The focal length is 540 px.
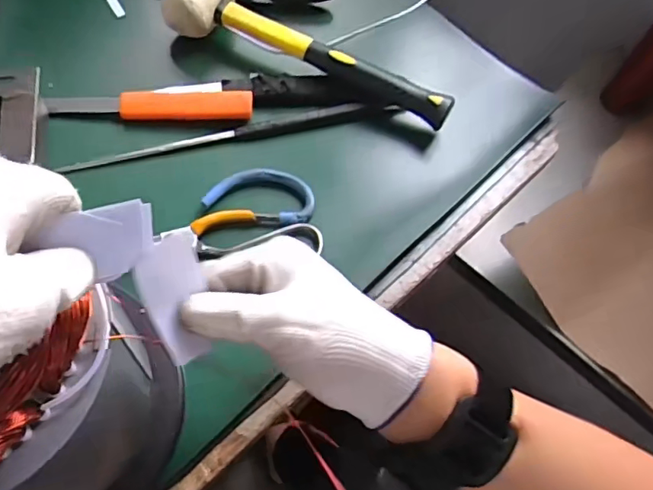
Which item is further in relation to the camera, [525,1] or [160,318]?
[525,1]

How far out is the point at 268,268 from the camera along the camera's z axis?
25.7 centimetres

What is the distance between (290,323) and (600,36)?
0.723m

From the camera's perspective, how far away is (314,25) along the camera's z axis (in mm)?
613

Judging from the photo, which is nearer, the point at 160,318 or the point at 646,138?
the point at 160,318

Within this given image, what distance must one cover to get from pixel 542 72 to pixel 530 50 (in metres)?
0.040

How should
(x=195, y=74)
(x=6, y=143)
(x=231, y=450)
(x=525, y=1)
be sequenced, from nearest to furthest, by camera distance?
1. (x=231, y=450)
2. (x=6, y=143)
3. (x=195, y=74)
4. (x=525, y=1)

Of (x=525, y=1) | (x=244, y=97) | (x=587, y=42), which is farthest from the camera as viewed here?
(x=525, y=1)

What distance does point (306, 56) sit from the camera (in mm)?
527

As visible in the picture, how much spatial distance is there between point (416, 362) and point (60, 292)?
157 mm

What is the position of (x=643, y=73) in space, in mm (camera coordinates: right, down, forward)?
(398, -210, 772)

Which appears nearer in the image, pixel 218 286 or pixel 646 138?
pixel 218 286

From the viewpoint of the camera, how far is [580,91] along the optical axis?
817mm

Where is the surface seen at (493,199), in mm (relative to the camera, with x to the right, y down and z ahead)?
(141, -35, 496)

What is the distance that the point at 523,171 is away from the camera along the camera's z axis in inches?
20.51

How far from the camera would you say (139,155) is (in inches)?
18.68

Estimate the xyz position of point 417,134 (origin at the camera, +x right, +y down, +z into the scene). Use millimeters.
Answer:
(78, -94, 513)

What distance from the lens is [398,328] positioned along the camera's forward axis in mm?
263

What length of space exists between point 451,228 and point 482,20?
0.601 metres

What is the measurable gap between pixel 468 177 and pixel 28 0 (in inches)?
19.45

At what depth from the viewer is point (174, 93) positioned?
0.500 metres

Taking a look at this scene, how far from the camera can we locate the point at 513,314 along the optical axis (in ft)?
2.104

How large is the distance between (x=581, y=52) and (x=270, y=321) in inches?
29.09
